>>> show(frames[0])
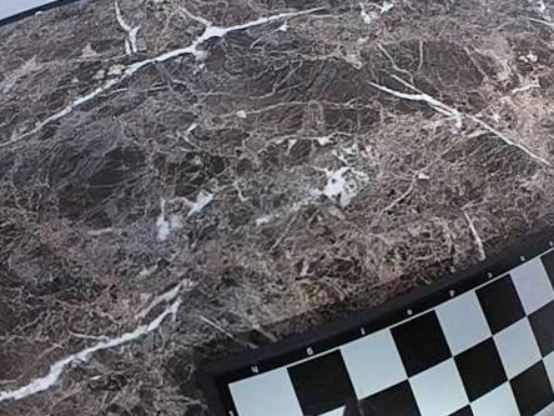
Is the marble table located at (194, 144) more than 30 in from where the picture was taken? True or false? false
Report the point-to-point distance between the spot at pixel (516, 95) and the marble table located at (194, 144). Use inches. 11.1 in
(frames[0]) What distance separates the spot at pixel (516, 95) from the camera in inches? 13.2 in
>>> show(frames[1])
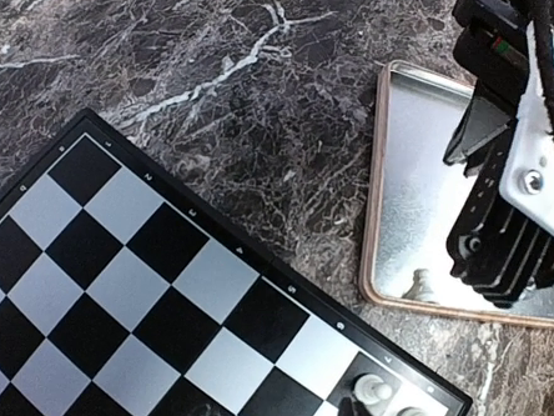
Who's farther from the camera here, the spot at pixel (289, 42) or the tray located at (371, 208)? the spot at pixel (289, 42)
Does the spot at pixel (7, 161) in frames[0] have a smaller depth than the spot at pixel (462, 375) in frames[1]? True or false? false
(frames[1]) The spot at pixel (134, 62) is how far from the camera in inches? 10.5 in
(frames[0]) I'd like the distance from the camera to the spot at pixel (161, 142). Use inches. 11.2 in
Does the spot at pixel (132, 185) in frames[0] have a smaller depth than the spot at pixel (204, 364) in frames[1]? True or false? false
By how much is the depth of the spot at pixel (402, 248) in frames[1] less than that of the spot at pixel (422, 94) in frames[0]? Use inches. 2.8 in
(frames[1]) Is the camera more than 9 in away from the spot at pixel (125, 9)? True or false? true
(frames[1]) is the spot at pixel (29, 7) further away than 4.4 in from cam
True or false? true
